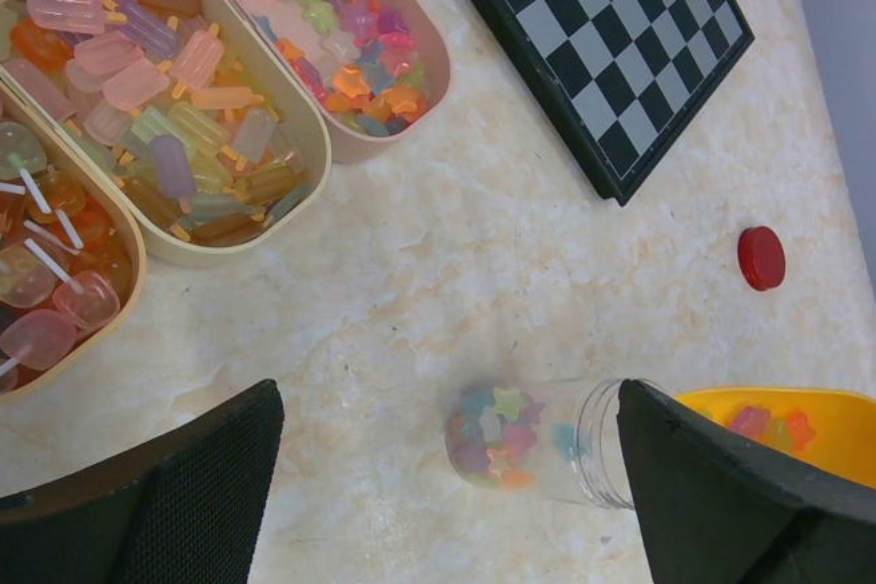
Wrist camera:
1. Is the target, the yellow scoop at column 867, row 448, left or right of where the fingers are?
Right
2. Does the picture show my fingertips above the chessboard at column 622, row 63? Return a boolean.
False
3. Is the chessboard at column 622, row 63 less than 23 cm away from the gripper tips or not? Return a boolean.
False
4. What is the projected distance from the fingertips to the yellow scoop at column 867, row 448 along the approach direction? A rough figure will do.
4 cm
